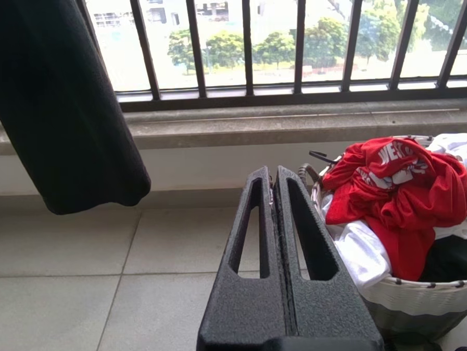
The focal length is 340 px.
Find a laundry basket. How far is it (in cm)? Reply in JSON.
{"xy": [418, 309], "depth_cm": 52.4}
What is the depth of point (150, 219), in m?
1.03
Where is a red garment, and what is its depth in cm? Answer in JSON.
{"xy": [402, 186], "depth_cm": 50.6}
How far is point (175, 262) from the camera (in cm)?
91.6
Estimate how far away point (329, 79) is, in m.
0.91
